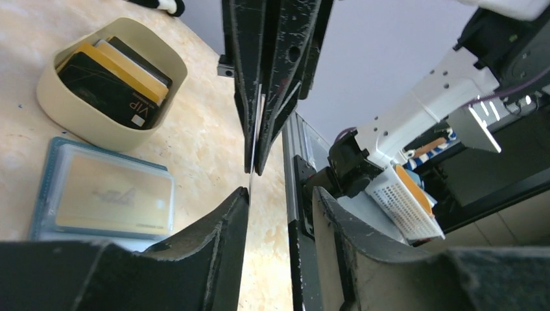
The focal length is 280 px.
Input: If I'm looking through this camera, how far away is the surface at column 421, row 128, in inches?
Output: About 16.4 in.
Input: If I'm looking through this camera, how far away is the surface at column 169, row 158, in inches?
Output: About 12.8 in.
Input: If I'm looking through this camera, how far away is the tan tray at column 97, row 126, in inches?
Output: About 9.4 in.
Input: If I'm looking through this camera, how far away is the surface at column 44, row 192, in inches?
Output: About 8.0 in.
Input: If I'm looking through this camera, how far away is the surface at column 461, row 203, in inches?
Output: About 168.2 in.
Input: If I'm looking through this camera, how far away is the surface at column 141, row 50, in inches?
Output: About 14.6 in.
